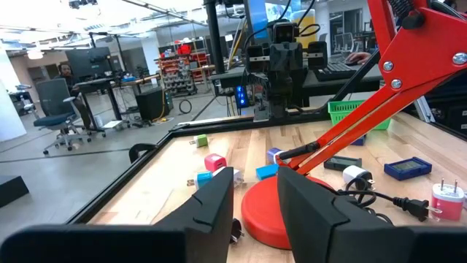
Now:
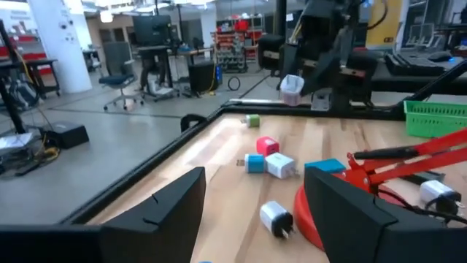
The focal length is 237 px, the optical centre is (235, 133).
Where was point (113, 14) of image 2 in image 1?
[43, 51]
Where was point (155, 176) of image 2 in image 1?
[107, 211]
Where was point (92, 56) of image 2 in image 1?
[22, 98]
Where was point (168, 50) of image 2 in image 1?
[112, 82]
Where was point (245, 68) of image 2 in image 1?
[194, 90]
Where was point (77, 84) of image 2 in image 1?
[7, 131]
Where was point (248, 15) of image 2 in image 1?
[189, 39]
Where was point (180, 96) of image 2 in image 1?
[131, 127]
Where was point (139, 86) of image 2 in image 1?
[82, 123]
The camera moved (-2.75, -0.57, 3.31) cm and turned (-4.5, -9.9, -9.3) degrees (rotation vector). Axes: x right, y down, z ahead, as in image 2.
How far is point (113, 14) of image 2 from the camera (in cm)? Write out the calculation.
Match in image 1: (43, 51)
Lens distortion: small
Without the rotation = (43, 51) rotated by (4.5, 9.9, 9.3) degrees = (113, 15)
Disparity in y = 15 - 14 = 1 px, too small to triangulate
Depth by eye ≈ 482.6 cm
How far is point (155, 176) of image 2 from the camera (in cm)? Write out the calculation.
Match in image 1: (107, 211)
Lens distortion: small
Without the rotation = (107, 211) rotated by (4.5, 9.9, 9.3) degrees = (149, 170)
Disparity in x = 149 - 155 = -6 px, too small to triangulate
Depth by eye ≈ 45.5 cm
